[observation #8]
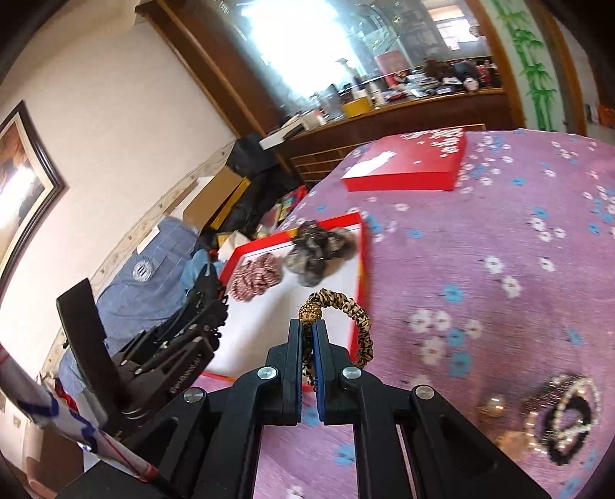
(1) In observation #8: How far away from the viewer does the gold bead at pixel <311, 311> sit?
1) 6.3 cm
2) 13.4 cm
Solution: 2)
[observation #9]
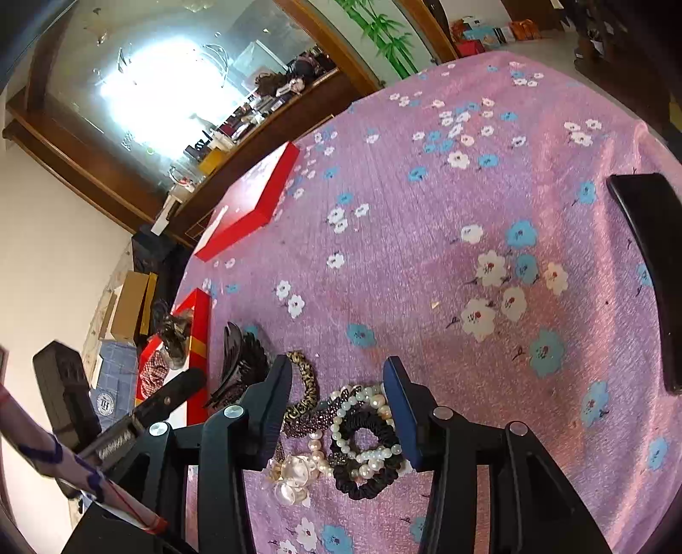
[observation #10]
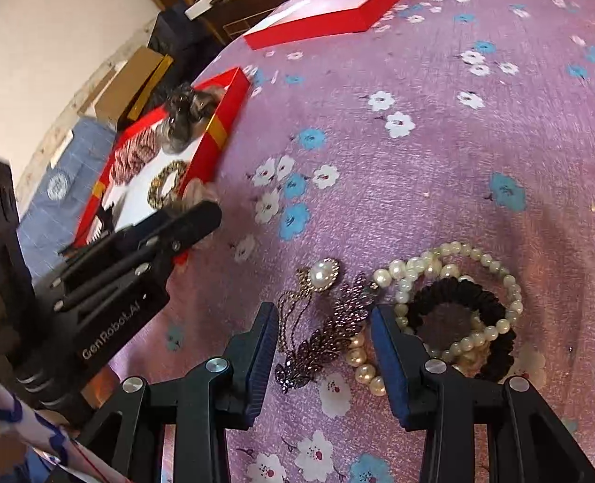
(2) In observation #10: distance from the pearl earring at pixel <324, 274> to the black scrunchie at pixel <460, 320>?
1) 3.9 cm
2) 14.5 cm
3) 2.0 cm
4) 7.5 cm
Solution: 4)
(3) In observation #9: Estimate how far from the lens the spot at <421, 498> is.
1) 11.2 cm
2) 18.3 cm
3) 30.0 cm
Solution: 1)
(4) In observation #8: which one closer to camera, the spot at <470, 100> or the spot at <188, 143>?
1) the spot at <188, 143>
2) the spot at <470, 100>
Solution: 2)
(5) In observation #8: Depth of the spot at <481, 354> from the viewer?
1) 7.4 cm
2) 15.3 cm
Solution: 2)
